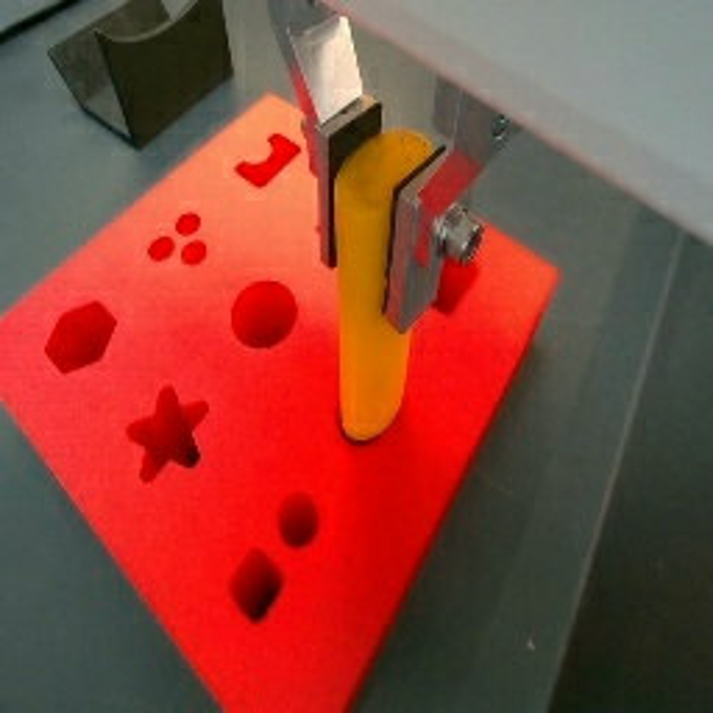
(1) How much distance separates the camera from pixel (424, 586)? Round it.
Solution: Approximately 22 cm.
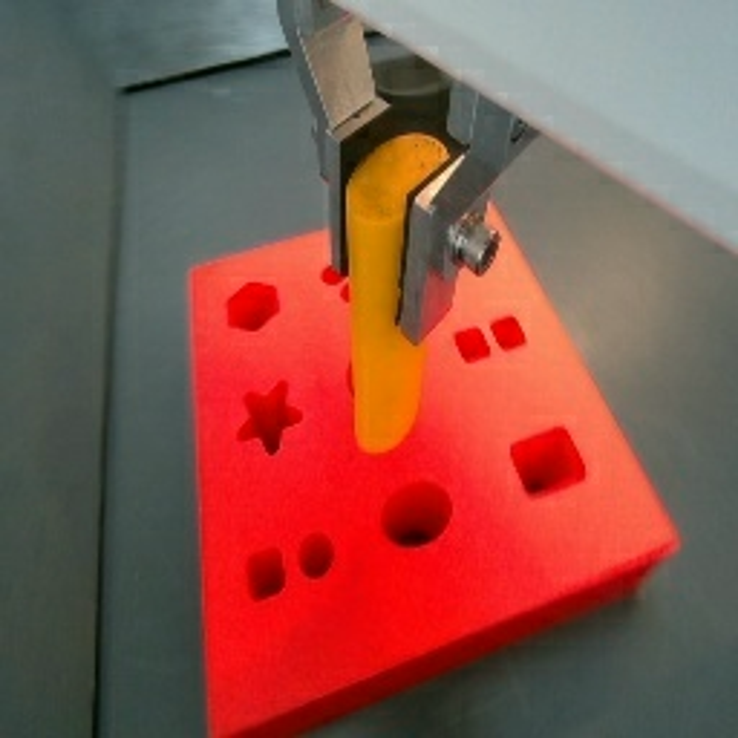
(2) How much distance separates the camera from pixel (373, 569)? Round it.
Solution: Approximately 22 cm.
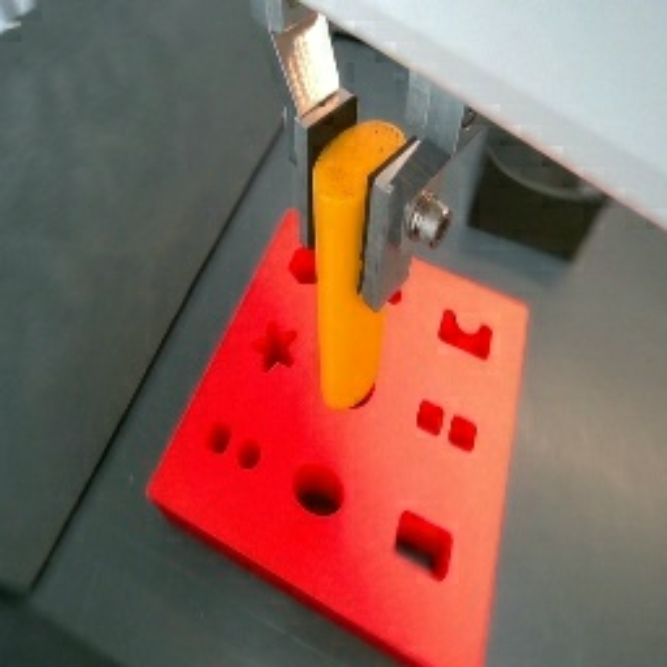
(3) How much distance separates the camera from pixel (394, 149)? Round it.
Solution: Approximately 13 cm.
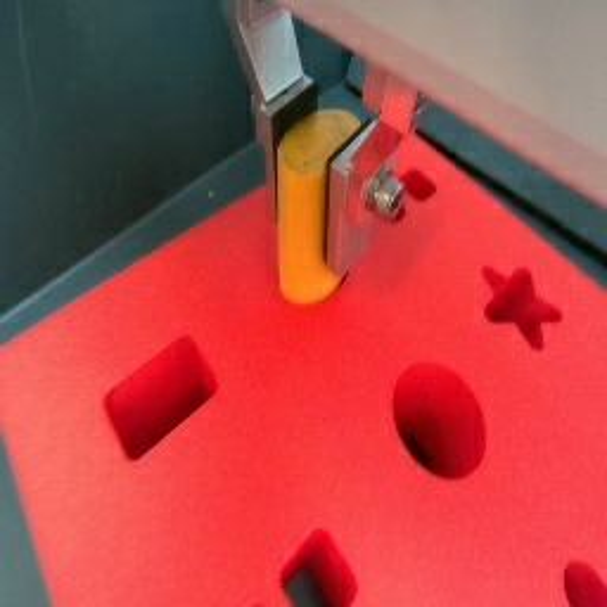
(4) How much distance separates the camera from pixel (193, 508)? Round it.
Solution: Approximately 12 cm.
